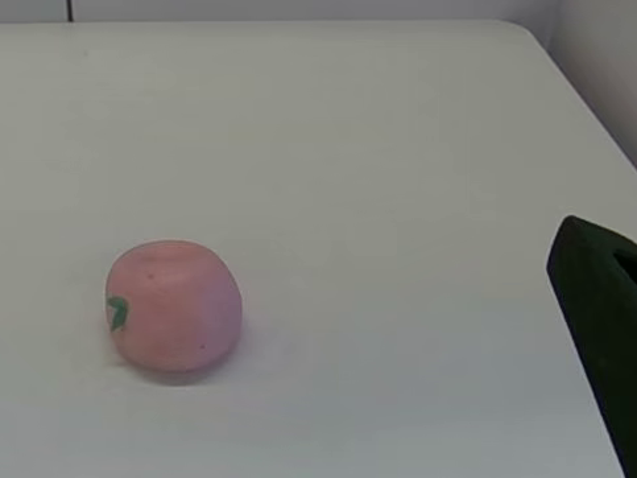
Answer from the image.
<question>closer to camera: point (516, 123) or point (77, 173)?</question>
<answer>Point (77, 173), I think.</answer>
<question>closer to camera: point (94, 71) or point (164, 215)?</question>
<answer>Point (164, 215), I think.</answer>
<question>closer to camera: point (303, 313) or point (121, 75)?</question>
<answer>Point (303, 313), I think.</answer>
<question>What distance is point (503, 295) from the camera at?</question>
<answer>It's 46.9 cm away.</answer>
